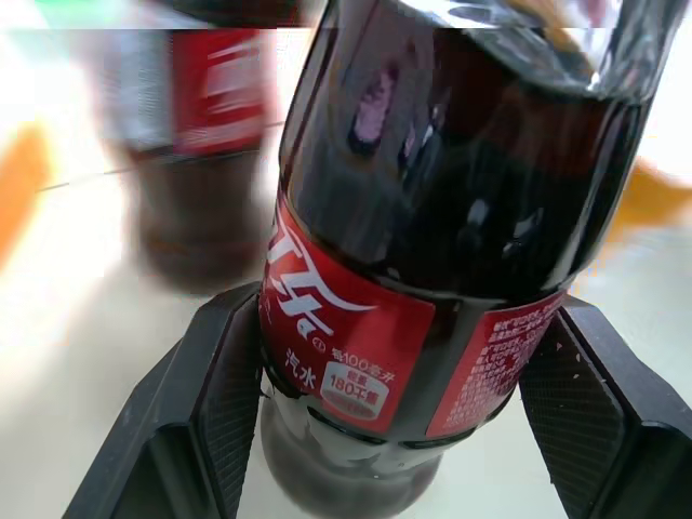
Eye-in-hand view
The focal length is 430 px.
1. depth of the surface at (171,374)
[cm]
The depth is 6 centimeters.
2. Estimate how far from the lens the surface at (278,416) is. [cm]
Approximately 9 centimeters.
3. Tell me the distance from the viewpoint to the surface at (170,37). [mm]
It's roughly 105 millimeters from the lens.
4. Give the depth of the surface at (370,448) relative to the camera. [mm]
It's roughly 71 millimeters from the lens.
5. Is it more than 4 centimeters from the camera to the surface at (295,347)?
Yes
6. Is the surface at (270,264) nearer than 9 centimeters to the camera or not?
Yes
